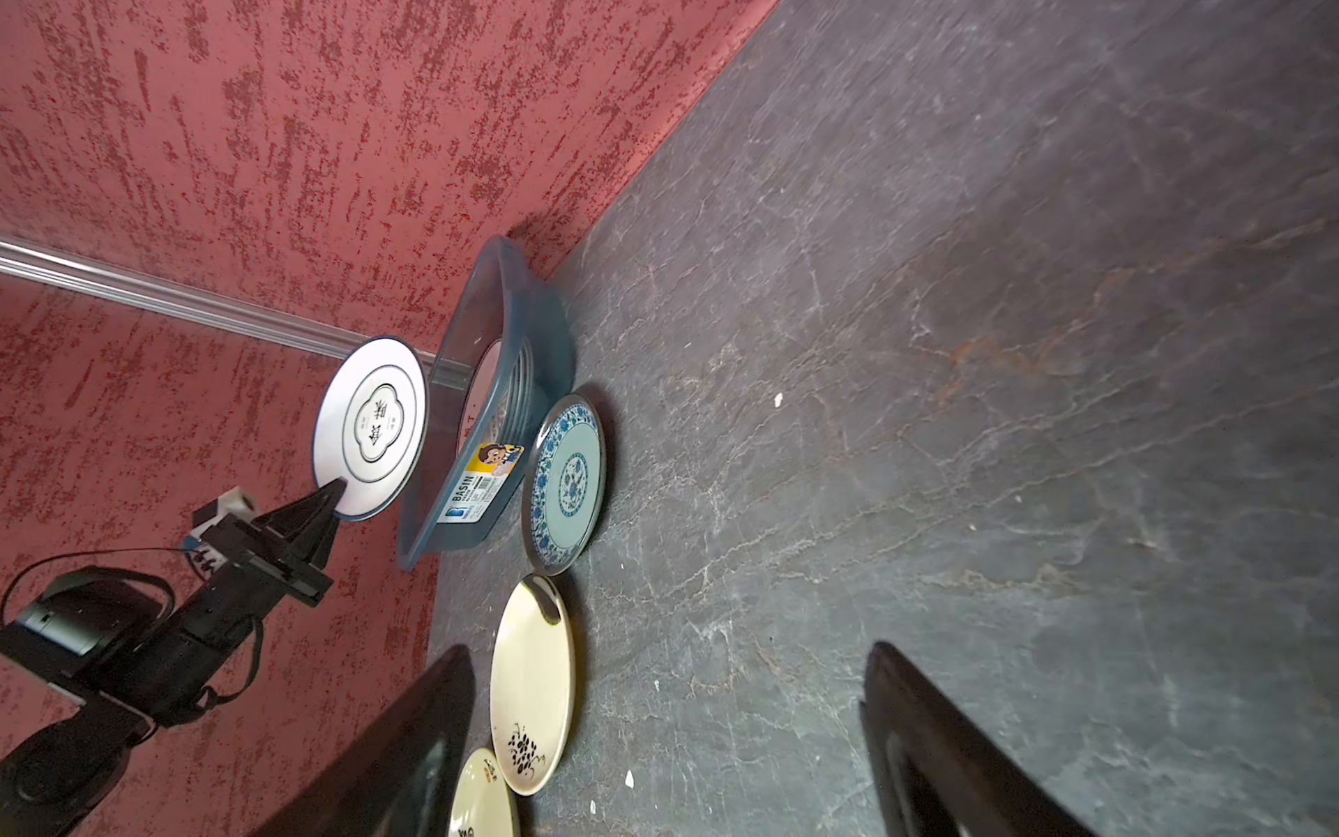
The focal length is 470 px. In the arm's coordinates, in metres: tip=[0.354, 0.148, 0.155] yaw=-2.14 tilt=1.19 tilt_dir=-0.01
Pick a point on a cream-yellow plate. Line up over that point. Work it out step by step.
Cream-yellow plate: at (532, 684)
Where the gripper would land: (964, 656)
Offset right in the picture ≈ -0.356 m
Offset up in the picture ≈ -0.025 m
Picture right, in the arm's axes = (cos(yaw), sin(yaw)) = (cos(-2.14), sin(-2.14)) = (-0.539, -0.842)
Picture up, in the arm's axes = (-sin(yaw), cos(yaw)) = (0.842, -0.539)
Move = offset right · picture right + offset up · picture up = -0.356 · (-0.539, -0.842) + (-0.025) · (0.842, -0.539) = (0.171, 0.313) m
Goal = tip + move = (0.354, 0.148) + (0.171, 0.313) = (0.525, 0.461) m
Length of the move = √(0.171² + 0.313²) = 0.357 m
Lined up before the move (within 0.02 m)? 0.357 ≥ 0.02, so no
